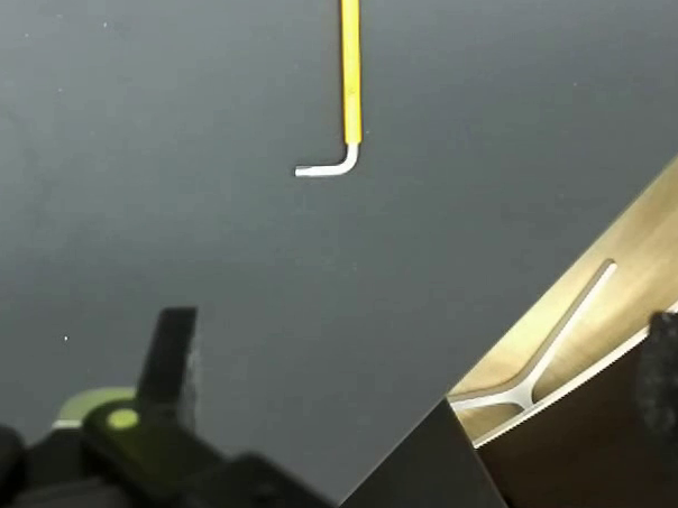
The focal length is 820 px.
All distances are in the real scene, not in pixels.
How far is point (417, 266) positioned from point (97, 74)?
7.94 inches

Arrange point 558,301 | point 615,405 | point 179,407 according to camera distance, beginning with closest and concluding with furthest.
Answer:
point 179,407
point 615,405
point 558,301

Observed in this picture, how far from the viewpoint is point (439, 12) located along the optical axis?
1.377ft

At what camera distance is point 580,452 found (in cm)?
119.3

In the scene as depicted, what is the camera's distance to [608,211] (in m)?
0.473

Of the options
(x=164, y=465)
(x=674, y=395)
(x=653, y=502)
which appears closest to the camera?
(x=164, y=465)

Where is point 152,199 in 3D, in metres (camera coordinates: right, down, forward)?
(-0.100, -0.029, 0.431)

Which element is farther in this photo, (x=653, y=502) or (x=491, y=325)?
(x=653, y=502)

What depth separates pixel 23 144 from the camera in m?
0.410

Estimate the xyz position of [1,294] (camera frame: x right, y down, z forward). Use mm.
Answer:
(-185, 22, 437)

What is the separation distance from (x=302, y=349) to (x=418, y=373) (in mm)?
71

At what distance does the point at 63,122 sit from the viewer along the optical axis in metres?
0.410

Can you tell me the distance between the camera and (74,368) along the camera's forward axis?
0.458m

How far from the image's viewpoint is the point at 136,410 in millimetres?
116

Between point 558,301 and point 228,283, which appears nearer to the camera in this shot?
point 228,283

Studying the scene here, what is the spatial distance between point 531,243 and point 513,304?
3.8 centimetres

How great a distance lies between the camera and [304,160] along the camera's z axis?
43.6 cm

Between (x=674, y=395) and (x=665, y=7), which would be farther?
(x=665, y=7)

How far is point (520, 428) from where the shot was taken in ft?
4.317

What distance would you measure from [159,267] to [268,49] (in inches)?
5.17

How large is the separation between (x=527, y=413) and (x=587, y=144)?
95.7 cm

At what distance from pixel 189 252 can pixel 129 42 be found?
11.6 centimetres

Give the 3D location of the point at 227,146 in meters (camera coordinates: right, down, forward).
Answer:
(-0.059, -0.057, 0.427)
